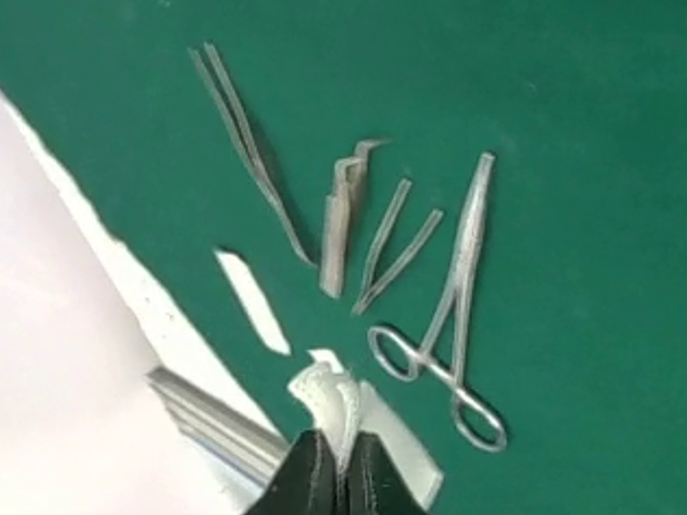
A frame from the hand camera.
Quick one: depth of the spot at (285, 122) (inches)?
approximately 13 inches
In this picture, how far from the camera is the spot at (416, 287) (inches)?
approximately 13 inches
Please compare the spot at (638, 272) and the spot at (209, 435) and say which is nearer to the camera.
the spot at (638, 272)
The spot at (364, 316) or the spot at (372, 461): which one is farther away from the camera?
the spot at (364, 316)
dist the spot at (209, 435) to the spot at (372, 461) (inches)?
approximately 25 inches
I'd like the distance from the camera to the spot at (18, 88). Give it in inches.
approximately 22 inches
